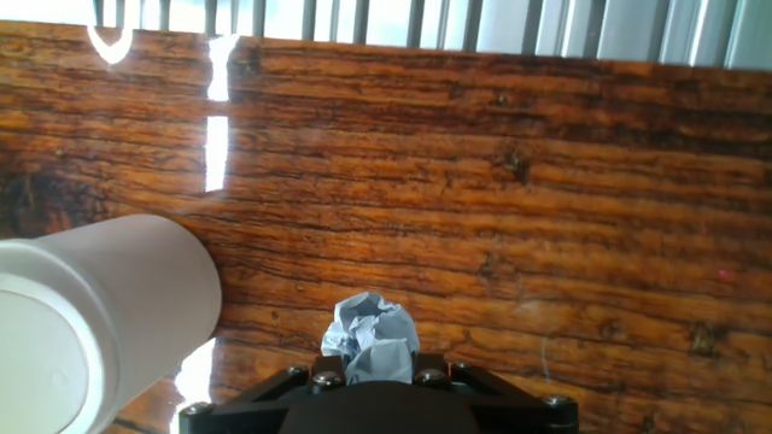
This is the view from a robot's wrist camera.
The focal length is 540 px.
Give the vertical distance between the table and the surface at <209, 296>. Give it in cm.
Around 1.9 cm

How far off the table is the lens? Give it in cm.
Around 39.5 cm

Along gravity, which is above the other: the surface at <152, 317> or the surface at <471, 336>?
The surface at <152, 317>

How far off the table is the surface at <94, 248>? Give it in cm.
Around 9.8 cm

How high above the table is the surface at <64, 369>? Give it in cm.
Around 14.4 cm

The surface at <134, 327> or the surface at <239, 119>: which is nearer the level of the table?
The surface at <239, 119>

